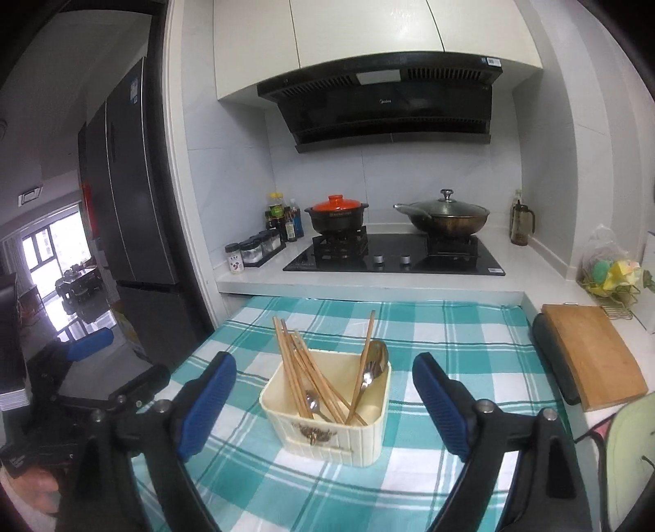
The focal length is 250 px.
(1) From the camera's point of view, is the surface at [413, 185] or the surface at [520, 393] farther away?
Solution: The surface at [413, 185].
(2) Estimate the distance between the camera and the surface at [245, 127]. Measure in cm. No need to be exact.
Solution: Roughly 94 cm.
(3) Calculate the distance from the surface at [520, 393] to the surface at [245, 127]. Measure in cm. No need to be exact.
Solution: Roughly 131 cm.
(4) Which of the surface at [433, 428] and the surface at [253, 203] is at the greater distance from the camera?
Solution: The surface at [253, 203].
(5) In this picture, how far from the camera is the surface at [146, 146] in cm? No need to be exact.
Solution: Roughly 65 cm.
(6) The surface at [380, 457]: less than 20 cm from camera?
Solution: No.
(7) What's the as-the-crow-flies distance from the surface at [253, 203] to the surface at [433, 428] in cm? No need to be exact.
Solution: Roughly 106 cm.
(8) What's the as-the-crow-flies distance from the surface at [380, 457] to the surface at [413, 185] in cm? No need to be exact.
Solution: Roughly 105 cm.
